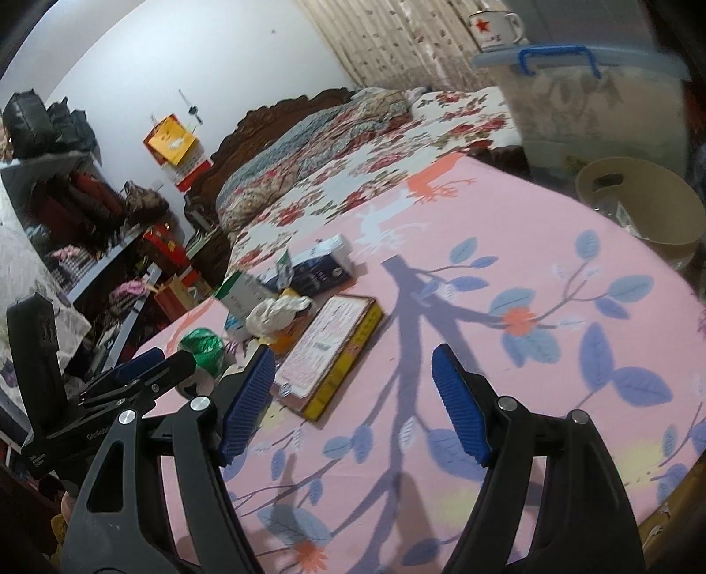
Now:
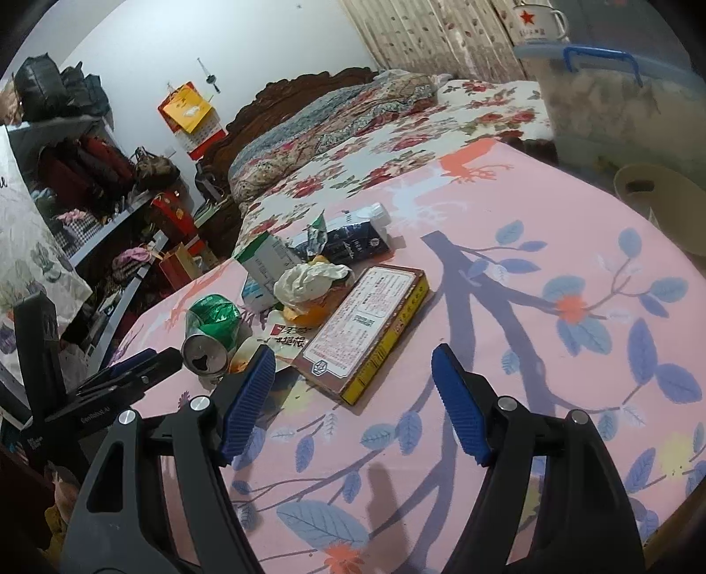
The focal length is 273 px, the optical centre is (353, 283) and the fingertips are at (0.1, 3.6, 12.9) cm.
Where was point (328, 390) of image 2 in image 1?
[293, 409]
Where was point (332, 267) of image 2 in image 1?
[296, 300]
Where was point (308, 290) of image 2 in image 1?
[274, 322]
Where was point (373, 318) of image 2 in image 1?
[329, 344]
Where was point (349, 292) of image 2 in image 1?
[311, 321]
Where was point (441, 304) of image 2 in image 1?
[394, 326]
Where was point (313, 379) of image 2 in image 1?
[281, 400]
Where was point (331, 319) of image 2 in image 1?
[296, 346]
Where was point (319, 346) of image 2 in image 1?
[286, 371]
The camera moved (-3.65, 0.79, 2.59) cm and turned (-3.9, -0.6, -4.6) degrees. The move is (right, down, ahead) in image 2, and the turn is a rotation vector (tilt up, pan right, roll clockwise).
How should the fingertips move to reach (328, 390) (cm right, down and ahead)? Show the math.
In image 1: (293, 409)
Lens distortion: too large to triangulate
Depth ≈ 17.9 cm
Right of the camera ≈ -1.7 cm
Down from the camera ≈ 7.5 cm
From the fingertips = (right, down, depth) − fingertips = (-1.7, 7.5, 17.9) − (0.1, 3.6, 12.9) = (-1.8, 3.9, 5.0) cm
Between the fingers? no
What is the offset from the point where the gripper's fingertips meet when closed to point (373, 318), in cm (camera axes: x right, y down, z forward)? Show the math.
In image 1: (329, 344)
Lens distortion: small
Without the rotation = (329, 344) rotated by (3.9, 0.6, 4.6) degrees = (328, 323)
Parallax in x = 328 − 373 = -45 px
Pixels from centre = 328 − 353 = -25 px
Depth = (focal length × move right − pixels from centre × move ahead) ÷ parallax = (273 × (-3.65) − (-25) × 2.59) ÷ (-45) = (-996.45 − (-64.75)) ÷ (-45) = -931.7 ÷ (-45) = 20.7 cm
Right of the camera = (x − centre x) × depth ÷ focal length = (373 − 353) × 20.7 ÷ 273 = 1.5 cm
Down from the camera = (y − centre y) × depth ÷ focal length = (318 − 283) × 20.7 ÷ 273 = 2.7 cm
From the fingertips = (right, down, depth) − fingertips = (1.5, 2.7, 20.7) − (0.1, 3.6, 12.9) = (1.4, -0.9, 7.8) cm
Between the fingers? no
